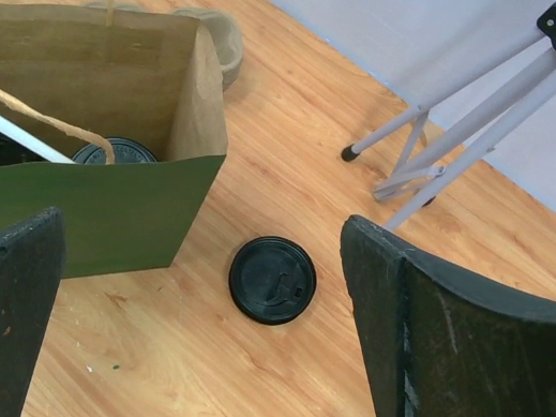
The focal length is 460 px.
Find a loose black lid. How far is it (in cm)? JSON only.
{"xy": [272, 280], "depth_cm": 50.2}
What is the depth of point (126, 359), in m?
0.456
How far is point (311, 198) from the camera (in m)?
0.591
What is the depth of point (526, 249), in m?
0.631
